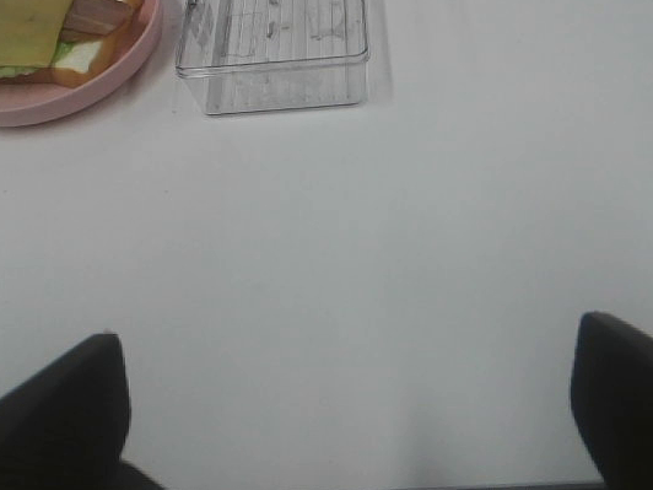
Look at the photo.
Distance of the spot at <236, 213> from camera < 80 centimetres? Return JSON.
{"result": true}

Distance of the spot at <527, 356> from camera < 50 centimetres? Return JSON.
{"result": true}

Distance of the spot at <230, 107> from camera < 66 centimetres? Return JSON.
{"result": true}

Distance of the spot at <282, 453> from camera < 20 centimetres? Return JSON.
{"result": false}

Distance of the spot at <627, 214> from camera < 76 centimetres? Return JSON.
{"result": true}

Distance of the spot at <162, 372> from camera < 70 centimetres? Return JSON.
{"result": true}

